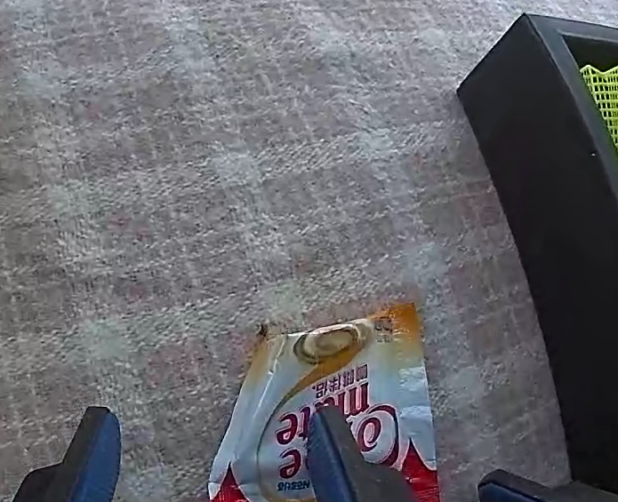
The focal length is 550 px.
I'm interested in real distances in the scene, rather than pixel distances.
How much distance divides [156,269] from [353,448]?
0.070m

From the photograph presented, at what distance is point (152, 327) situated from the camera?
134mm

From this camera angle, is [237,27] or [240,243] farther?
[237,27]

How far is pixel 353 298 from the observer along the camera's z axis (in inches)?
6.05

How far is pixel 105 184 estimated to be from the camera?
141 mm

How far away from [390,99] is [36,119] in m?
0.115

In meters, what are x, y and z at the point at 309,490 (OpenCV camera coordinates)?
(0.002, 0.057, 0.122)

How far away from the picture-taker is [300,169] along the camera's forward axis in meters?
0.162

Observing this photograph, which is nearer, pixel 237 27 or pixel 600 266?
pixel 600 266

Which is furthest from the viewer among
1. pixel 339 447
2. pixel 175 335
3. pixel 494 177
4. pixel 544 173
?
pixel 494 177

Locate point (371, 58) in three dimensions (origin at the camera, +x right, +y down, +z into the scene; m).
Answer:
(0.024, -0.068, 0.184)

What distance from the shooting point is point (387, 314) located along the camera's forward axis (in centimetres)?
14.8

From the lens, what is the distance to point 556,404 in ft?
0.544

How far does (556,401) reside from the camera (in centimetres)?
16.6

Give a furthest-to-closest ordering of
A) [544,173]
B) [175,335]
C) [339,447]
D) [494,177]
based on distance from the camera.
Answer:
[494,177] > [544,173] > [175,335] > [339,447]

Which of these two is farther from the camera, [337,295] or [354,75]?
[354,75]

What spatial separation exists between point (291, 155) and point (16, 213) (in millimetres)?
81

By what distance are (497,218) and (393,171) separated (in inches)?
1.62

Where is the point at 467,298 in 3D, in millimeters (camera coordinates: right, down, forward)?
(50, 14, 166)

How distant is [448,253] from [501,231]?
0.026m

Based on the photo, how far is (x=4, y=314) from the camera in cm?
12.2

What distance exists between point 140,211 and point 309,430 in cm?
7.3

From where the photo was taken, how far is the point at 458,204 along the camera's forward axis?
0.578 ft
